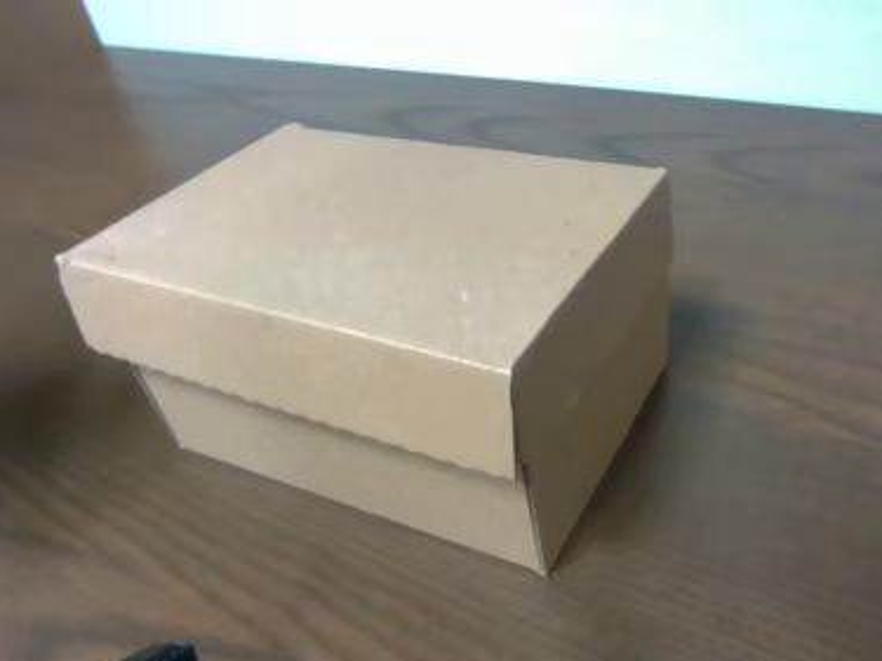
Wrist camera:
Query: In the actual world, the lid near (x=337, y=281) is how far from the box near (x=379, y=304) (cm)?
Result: approx. 2.3 cm
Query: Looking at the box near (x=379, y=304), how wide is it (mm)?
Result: approx. 156 mm
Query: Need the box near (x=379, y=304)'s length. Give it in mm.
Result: approx. 231 mm
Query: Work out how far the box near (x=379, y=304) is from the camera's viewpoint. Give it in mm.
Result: approx. 238 mm
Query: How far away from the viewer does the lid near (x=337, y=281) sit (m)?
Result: approx. 0.250 m
